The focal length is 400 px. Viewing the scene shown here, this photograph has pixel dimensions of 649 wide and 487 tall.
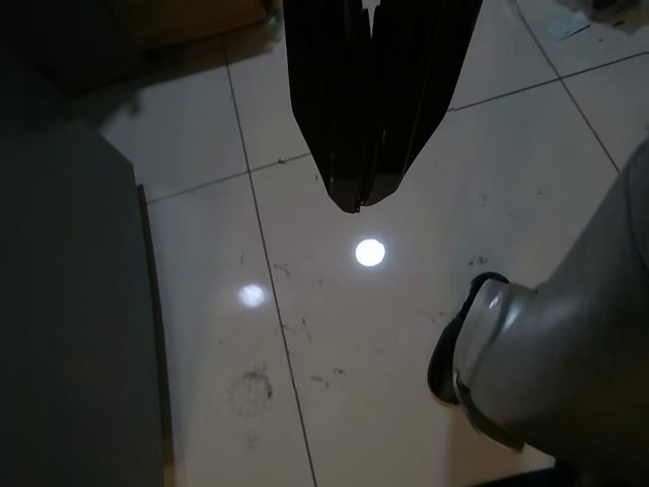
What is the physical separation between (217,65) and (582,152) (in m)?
0.70

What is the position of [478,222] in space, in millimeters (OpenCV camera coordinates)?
(242, -44, 634)

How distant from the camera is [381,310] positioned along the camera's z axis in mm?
619

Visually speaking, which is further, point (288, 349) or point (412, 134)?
point (288, 349)

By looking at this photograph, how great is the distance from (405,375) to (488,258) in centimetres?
21.8

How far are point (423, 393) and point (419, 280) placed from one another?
0.17 m

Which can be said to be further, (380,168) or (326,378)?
(326,378)

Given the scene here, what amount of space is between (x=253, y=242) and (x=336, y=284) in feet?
0.52

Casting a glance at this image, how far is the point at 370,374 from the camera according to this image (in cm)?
59.6

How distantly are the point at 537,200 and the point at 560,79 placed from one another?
230 millimetres

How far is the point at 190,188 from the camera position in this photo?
72.5cm

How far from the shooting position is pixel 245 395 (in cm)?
60.3

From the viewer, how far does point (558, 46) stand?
0.71 m

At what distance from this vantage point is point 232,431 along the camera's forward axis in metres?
0.59

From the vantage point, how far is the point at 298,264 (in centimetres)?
65.5

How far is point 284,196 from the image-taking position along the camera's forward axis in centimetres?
69.5

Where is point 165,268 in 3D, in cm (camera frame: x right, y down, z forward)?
(-26.8, 3.0, 67.7)

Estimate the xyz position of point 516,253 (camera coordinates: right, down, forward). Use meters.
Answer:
(0.291, 0.004, 0.607)

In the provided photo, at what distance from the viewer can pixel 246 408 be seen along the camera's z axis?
59.6 cm

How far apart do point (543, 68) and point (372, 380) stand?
0.61 metres

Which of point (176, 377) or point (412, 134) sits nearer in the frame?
point (412, 134)
